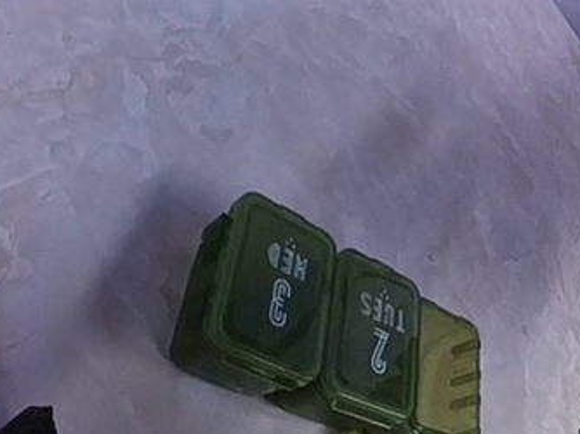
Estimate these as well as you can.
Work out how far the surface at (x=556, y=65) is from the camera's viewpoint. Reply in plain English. It's 440 millimetres away.
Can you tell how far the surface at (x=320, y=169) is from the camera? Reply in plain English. 199 millimetres or so.
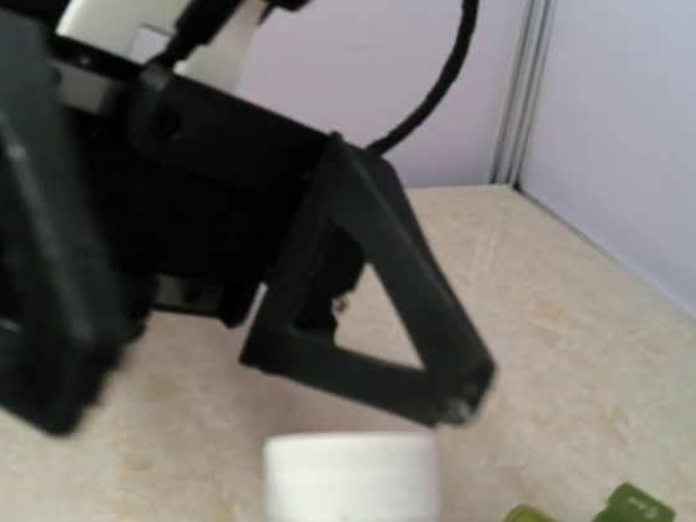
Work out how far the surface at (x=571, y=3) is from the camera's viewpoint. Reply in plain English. It's 792 millimetres away.
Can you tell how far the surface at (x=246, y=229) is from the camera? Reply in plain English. 172 millimetres or so.
